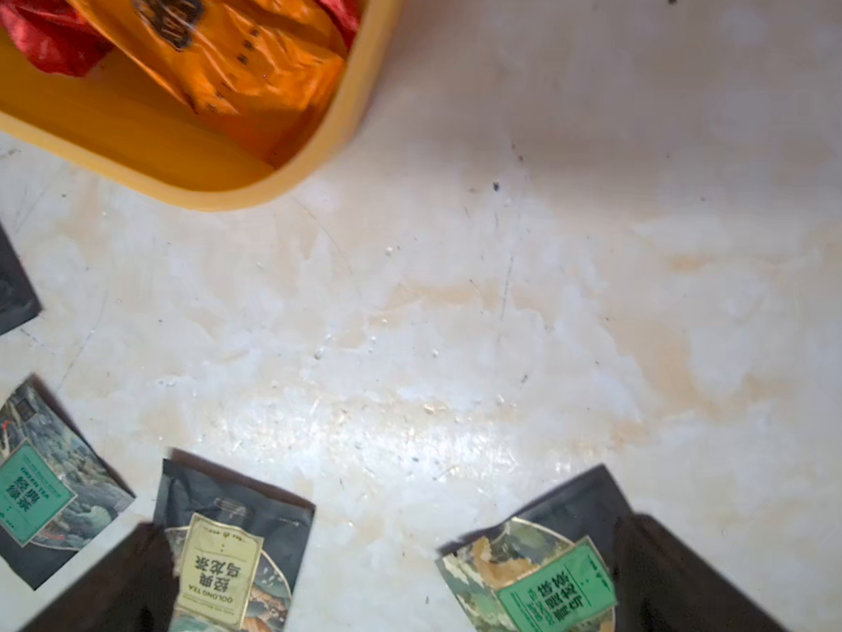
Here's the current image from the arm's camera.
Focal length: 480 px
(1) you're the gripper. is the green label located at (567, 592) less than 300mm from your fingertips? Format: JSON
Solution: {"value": true}
